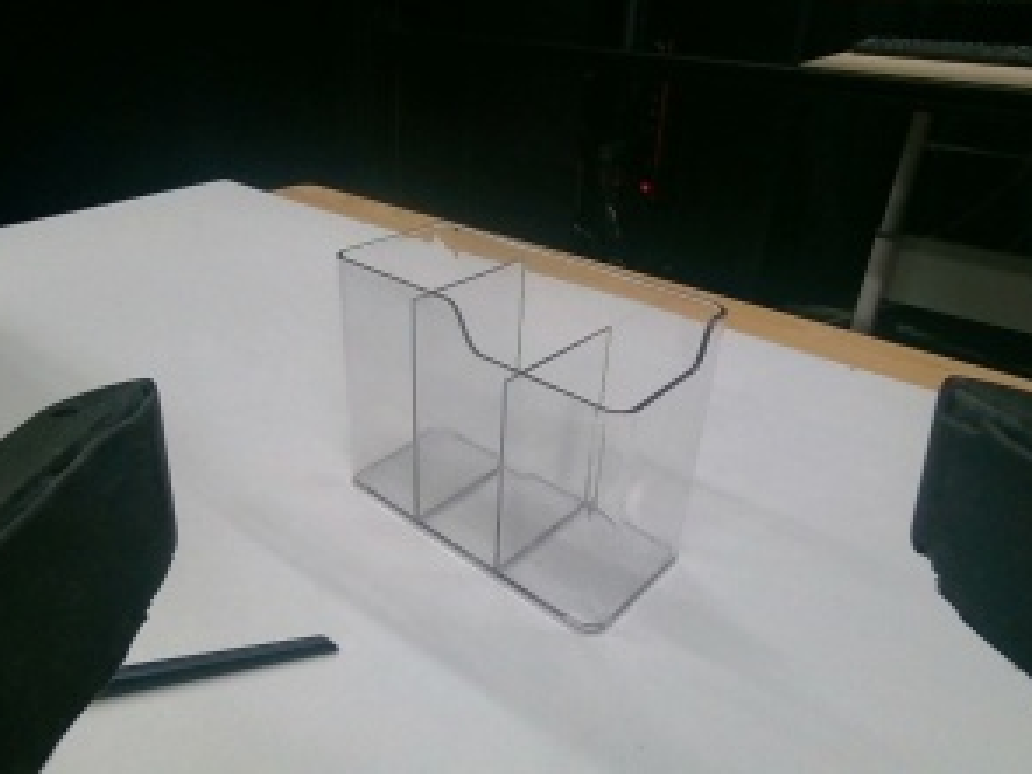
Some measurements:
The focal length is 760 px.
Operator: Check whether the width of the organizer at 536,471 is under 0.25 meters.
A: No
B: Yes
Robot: B
